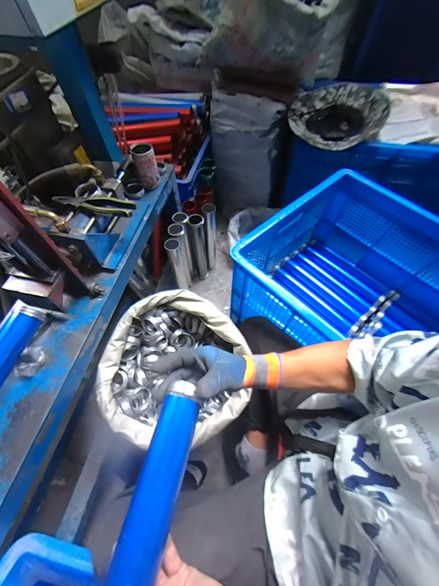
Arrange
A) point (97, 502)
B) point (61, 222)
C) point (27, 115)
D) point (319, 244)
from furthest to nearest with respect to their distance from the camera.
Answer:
point (319, 244), point (97, 502), point (27, 115), point (61, 222)

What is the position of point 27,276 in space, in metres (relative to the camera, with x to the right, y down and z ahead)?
(-0.372, -0.032, 0.457)

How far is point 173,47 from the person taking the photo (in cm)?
101.0

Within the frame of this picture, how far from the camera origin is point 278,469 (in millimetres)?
445

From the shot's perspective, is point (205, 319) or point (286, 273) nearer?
point (205, 319)

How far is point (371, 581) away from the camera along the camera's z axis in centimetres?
23.8

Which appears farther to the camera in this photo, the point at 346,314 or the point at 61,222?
the point at 346,314

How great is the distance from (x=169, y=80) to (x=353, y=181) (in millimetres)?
927

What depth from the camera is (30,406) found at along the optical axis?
0.428 m

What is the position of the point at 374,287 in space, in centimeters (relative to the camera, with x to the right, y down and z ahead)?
(55.8, -1.9, 87.5)

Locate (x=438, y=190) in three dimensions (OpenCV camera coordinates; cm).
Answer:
(82.6, -38.6, 92.2)

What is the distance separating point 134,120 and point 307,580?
1.212 meters

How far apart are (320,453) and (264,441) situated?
267mm

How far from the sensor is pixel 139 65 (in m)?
1.145

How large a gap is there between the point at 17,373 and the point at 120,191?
18.75 inches

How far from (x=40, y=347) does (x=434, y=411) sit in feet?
2.068

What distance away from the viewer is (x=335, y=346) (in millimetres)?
411

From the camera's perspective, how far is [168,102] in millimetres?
960

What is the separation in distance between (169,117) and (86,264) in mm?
670

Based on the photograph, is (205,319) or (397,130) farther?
(397,130)

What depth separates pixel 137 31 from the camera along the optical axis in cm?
111.6

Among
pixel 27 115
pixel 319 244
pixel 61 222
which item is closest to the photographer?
pixel 61 222

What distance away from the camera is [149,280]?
3.326 feet
